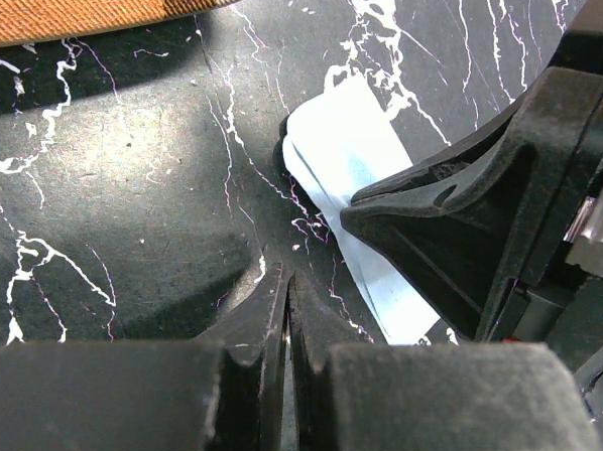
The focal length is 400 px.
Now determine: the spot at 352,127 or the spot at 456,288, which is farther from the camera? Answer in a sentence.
Ranking the spot at 352,127 and the spot at 456,288 by depth, the farther comes out as the spot at 352,127.
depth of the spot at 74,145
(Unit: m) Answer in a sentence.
The camera's distance to the spot at 74,145 comes out to 0.142 m.
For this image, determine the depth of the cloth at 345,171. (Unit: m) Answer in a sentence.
The image puts the cloth at 345,171 at a depth of 0.193 m.
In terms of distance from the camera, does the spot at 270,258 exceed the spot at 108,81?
Yep.
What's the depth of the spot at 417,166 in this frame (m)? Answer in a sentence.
The depth of the spot at 417,166 is 0.157 m.
